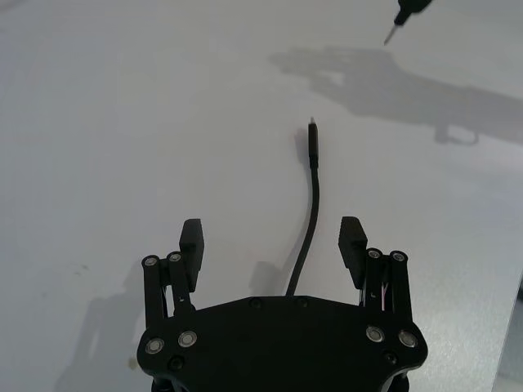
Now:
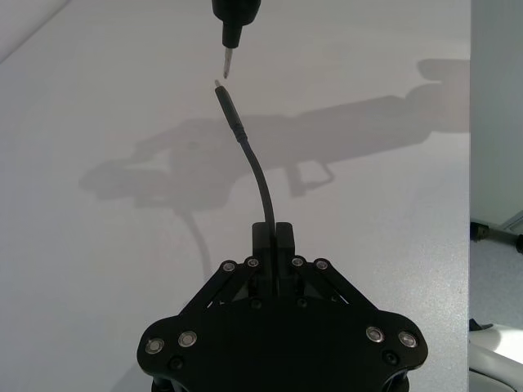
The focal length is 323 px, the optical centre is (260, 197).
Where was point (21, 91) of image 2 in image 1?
out of view
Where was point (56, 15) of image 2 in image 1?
out of view
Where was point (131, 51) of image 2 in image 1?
out of view
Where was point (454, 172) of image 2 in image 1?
out of view
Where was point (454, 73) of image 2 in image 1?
out of view
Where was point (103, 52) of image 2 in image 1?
out of view
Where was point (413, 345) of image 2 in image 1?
on the gripper
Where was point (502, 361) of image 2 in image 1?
out of view
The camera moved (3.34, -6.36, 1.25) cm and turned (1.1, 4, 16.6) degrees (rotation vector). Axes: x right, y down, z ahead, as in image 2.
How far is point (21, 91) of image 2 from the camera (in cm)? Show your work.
Match in image 1: out of view, so can't triangulate
Depth ≈ 35.4 cm
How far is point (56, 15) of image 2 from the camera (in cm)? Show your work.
Match in image 1: out of view, so can't triangulate
Depth ≈ 43.7 cm
